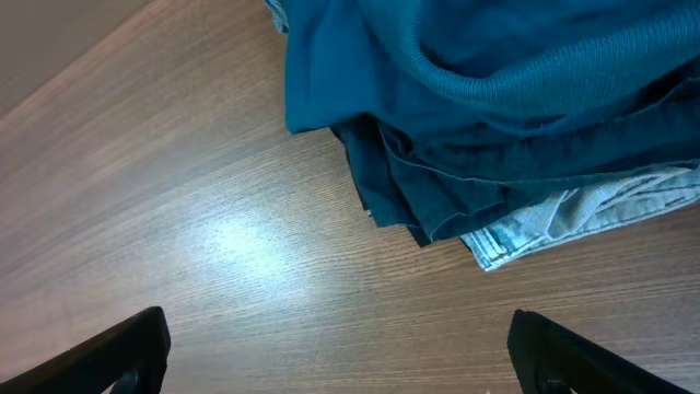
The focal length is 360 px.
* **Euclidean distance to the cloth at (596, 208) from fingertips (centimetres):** 15.8
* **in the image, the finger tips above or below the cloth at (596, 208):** below
